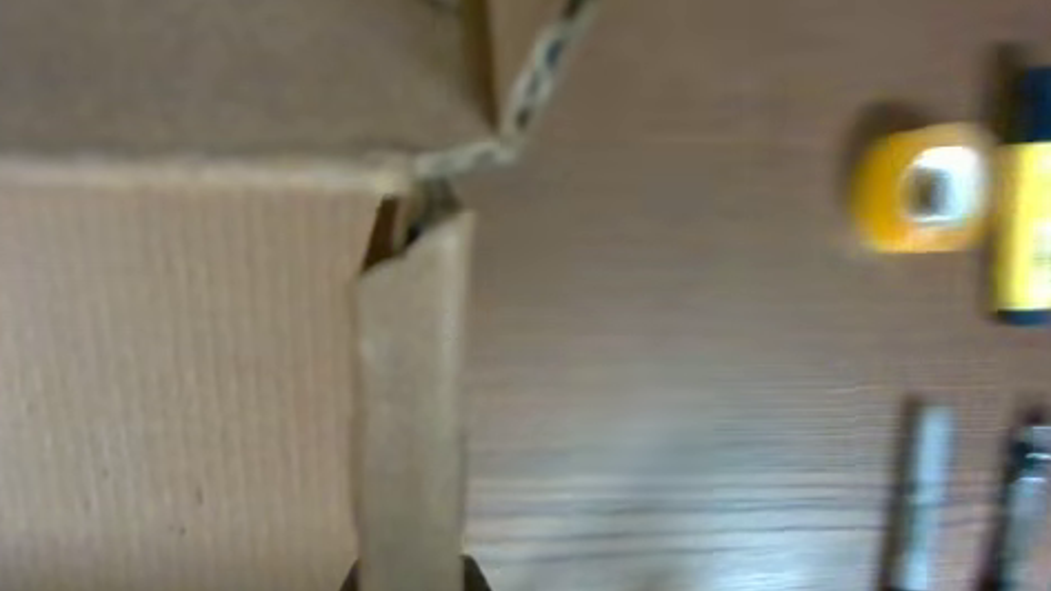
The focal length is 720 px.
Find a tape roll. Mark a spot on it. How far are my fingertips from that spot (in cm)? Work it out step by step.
Where the fingertips would meet: pixel (426, 586), depth ≈ 9.5 cm
Tape roll: pixel (921, 185), depth ≈ 30.9 cm
Ahead = object depth - fingertip depth = 30.9 - 9.5 = 21.4 cm
Right of the fingertips ≈ 21.2 cm
Down from the fingertips ≈ -9.7 cm
Total distance = √(ahead² + right² + down²) = √(21.4² + 21.2² + (-9.7)²) = 31.6 cm
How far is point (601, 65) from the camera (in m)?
0.295
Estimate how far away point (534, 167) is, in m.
0.293
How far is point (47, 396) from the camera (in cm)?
13.5
